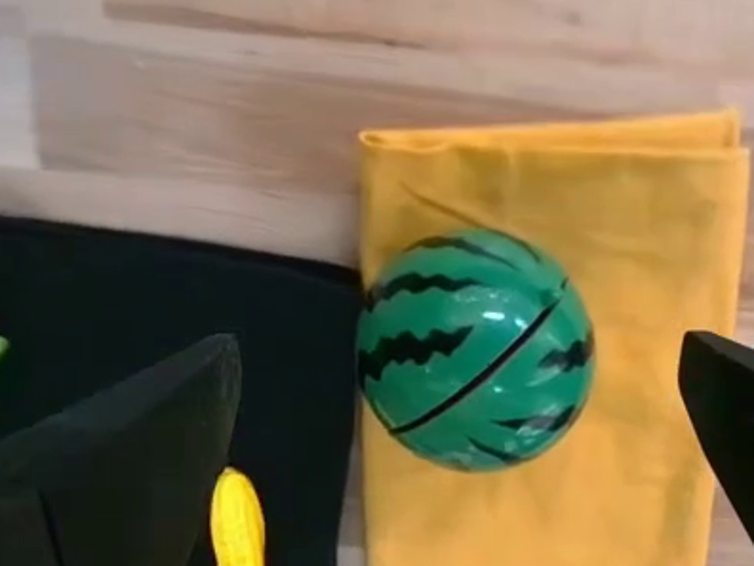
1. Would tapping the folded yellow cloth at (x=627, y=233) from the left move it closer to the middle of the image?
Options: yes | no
no
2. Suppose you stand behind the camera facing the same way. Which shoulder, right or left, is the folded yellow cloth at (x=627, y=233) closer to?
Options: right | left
right
